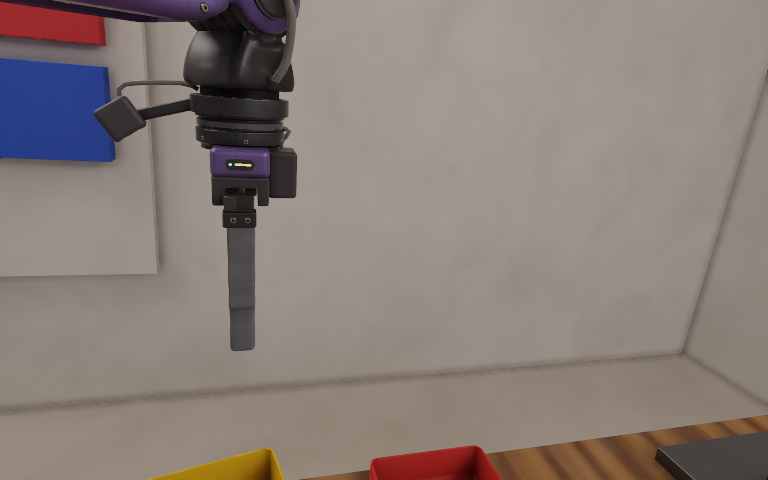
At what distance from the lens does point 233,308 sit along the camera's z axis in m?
0.34

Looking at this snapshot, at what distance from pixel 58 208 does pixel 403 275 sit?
1.25 meters

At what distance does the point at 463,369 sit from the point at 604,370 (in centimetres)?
73.5

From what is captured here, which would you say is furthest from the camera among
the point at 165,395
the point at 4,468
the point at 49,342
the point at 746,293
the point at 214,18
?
the point at 746,293

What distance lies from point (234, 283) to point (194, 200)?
4.811 ft

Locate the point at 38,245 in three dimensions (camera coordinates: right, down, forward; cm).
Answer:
(-112.9, 1.8, 153.0)

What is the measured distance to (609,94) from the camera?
6.479 feet

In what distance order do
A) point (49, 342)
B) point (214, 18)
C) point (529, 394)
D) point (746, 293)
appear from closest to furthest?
point (214, 18), point (49, 342), point (529, 394), point (746, 293)

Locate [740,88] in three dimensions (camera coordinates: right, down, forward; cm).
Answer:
(163.0, -69.3, 214.1)

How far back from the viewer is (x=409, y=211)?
1.90 metres

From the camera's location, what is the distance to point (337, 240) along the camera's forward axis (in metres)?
1.86

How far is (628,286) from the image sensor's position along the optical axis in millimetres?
2332

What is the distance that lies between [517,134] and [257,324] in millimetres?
1308

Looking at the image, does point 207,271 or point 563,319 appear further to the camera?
point 563,319

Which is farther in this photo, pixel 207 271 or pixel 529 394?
pixel 529 394

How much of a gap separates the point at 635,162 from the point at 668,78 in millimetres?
372

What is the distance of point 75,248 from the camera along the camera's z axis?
1562 millimetres

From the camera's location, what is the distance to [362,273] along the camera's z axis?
1.93m

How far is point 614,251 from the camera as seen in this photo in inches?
88.20

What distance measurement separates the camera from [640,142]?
2089mm

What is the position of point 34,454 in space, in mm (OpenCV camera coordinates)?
(-1148, 704, 1538)

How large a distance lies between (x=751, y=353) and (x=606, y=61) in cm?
154.5
